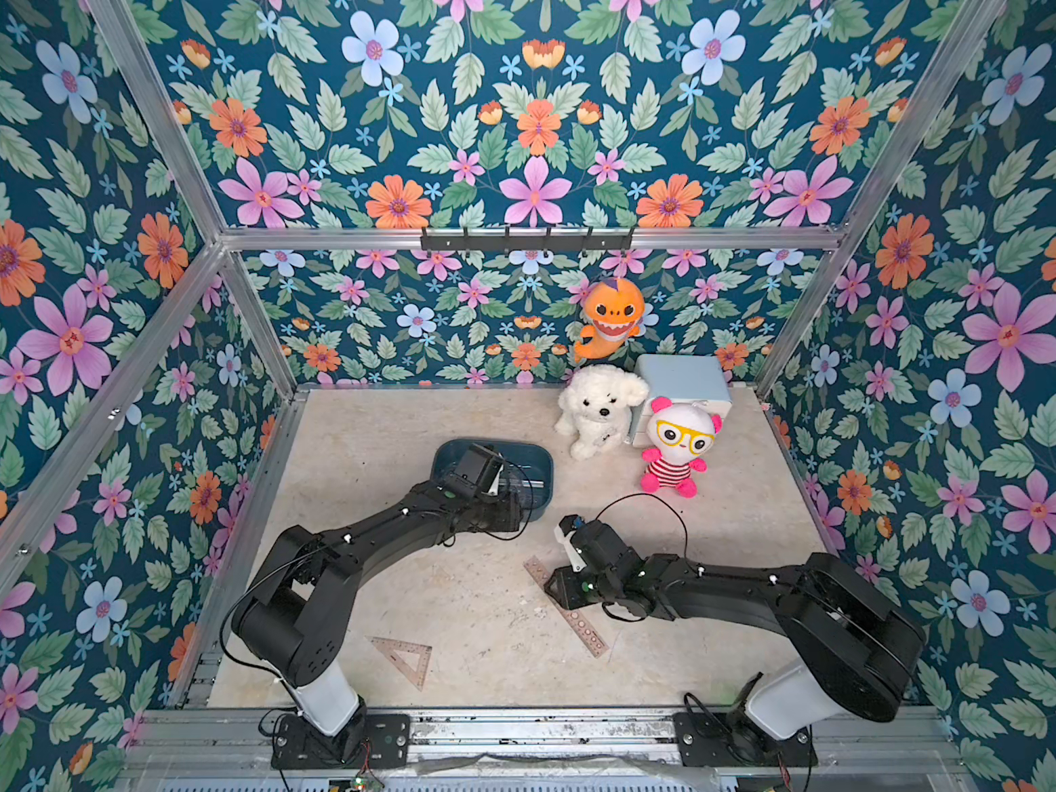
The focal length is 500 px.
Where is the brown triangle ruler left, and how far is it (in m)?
(389, 647), 0.847 m
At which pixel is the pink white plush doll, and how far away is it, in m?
(682, 436), 0.943 m
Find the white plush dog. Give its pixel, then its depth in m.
(596, 402), 0.968 m
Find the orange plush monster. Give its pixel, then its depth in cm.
(615, 308), 98.6 cm
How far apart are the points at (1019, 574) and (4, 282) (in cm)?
132.1
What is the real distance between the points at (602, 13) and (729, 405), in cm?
68.7
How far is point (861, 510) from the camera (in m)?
0.945
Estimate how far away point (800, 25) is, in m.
0.714
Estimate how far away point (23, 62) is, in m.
0.591
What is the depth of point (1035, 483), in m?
0.641
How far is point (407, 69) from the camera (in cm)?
74.9
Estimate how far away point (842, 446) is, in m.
0.998
